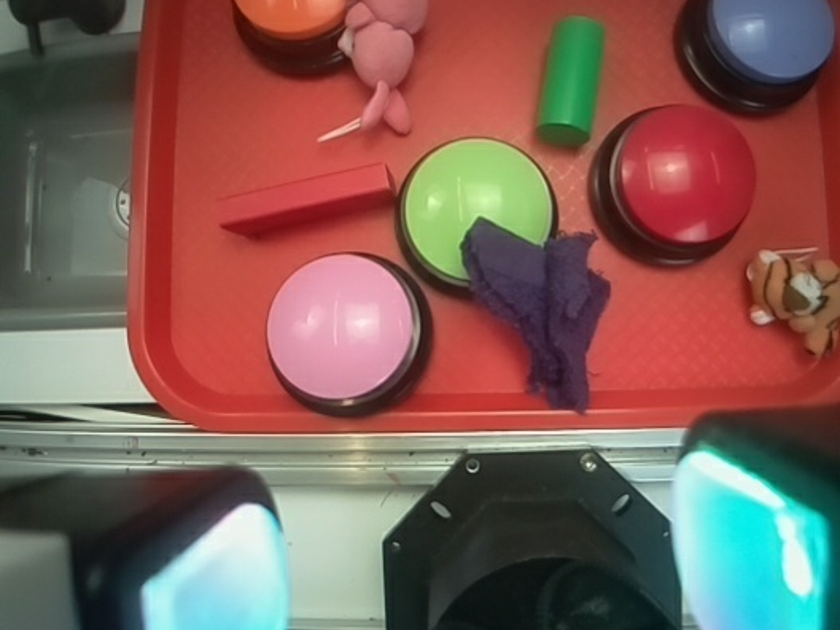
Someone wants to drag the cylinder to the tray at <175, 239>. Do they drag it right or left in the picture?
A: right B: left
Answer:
B
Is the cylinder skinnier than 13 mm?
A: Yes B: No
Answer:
B
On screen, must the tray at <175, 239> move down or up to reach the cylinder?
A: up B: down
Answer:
A
